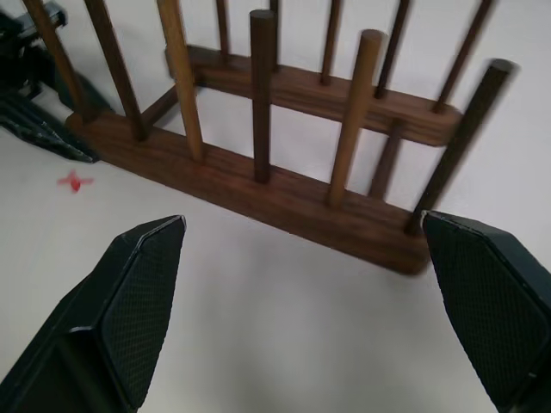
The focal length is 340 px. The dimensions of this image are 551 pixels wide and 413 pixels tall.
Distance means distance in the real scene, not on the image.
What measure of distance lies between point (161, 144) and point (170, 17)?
81 millimetres

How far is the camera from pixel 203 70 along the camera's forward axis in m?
0.261

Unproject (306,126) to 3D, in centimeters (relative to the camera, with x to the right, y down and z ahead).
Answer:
(2.5, -5.7, 24.3)

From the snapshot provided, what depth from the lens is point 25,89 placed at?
246 millimetres

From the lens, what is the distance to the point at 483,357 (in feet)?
0.240

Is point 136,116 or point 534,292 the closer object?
point 534,292

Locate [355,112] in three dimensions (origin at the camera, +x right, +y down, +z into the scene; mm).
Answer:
(32, -36, 130)

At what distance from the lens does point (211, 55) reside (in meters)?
0.266

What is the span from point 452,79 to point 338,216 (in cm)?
12.1

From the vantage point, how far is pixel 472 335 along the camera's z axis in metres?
0.077

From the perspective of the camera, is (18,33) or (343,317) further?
(18,33)

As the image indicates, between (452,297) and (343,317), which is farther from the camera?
(343,317)

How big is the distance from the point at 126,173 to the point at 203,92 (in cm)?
9.5

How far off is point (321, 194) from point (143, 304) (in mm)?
118

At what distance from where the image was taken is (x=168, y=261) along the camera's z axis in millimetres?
89

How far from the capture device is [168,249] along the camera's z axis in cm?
9.0

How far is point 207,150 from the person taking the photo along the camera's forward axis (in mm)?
195

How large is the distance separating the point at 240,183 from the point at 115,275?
0.388 feet

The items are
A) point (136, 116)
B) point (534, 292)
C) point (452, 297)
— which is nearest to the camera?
point (534, 292)

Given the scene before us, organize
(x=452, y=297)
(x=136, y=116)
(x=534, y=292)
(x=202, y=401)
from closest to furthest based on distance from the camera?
(x=534, y=292)
(x=452, y=297)
(x=202, y=401)
(x=136, y=116)

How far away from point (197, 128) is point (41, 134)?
11.2 centimetres

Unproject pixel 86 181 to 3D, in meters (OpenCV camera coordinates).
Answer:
(-0.113, -0.015, 0.207)

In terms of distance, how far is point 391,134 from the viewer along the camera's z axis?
0.744 ft
